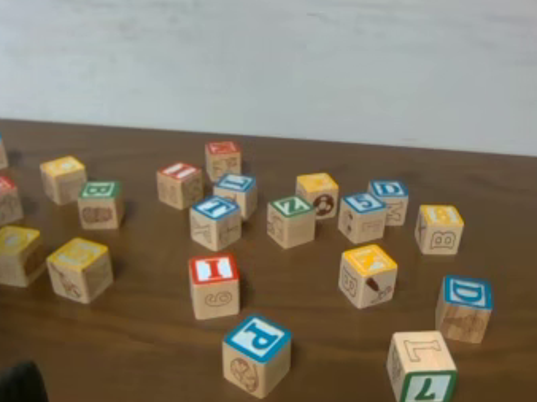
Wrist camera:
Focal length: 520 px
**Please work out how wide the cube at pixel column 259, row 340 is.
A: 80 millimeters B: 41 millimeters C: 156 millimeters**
B

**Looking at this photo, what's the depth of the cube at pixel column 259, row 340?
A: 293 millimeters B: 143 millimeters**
A

